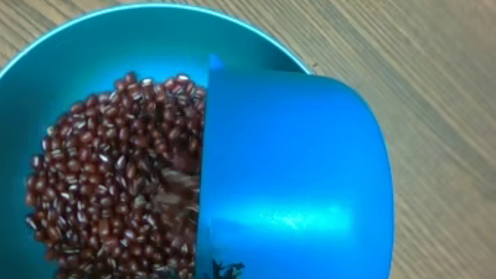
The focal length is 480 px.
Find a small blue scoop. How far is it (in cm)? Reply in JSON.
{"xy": [295, 188], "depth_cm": 10.5}
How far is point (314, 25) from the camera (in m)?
0.314
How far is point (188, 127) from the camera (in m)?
0.233
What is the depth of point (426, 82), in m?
0.318
